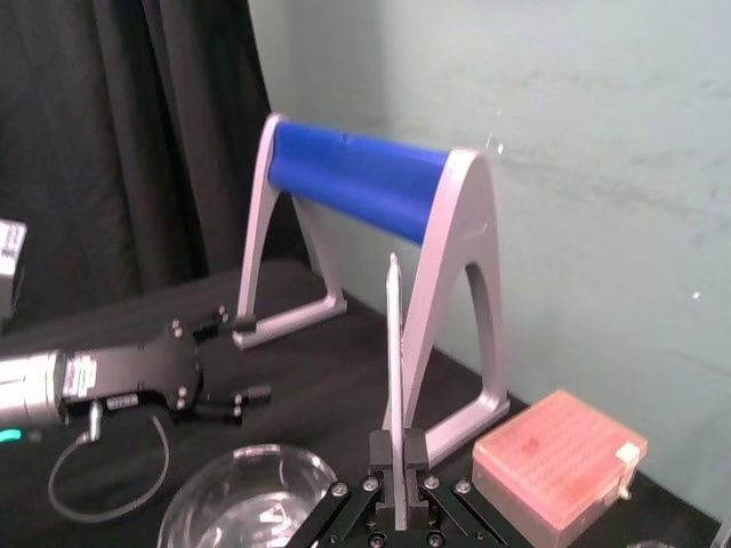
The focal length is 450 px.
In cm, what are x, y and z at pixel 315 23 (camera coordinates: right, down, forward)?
(-12.1, -57.7, 99.9)

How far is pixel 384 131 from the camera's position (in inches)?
36.59

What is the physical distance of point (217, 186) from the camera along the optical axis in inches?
34.24

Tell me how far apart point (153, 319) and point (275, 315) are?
0.178 m

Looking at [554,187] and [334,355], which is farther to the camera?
[554,187]

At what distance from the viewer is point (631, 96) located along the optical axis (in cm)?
54.2

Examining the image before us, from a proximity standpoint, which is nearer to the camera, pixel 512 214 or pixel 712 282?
pixel 712 282

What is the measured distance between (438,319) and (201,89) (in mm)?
698

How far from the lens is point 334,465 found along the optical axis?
410 millimetres

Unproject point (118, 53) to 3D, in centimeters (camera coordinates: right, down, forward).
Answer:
(-47.6, -43.2, 84.2)

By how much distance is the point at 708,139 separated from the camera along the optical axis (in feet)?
1.615

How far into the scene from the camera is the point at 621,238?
23.63 inches

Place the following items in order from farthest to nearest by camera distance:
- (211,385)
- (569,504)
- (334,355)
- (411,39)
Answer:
1. (411,39)
2. (334,355)
3. (211,385)
4. (569,504)

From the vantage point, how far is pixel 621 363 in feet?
2.150

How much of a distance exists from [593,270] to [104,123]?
992mm

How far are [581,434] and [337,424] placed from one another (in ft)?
0.739

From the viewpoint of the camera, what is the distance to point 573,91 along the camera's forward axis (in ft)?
1.950

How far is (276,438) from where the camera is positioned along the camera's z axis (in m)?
0.440

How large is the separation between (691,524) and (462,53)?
0.677 metres

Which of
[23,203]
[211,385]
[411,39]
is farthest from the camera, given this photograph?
[23,203]

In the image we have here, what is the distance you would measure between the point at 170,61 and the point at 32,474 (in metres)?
0.683

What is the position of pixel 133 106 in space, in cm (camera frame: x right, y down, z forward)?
(-46.6, -34.4, 87.8)

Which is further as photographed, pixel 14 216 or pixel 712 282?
pixel 14 216
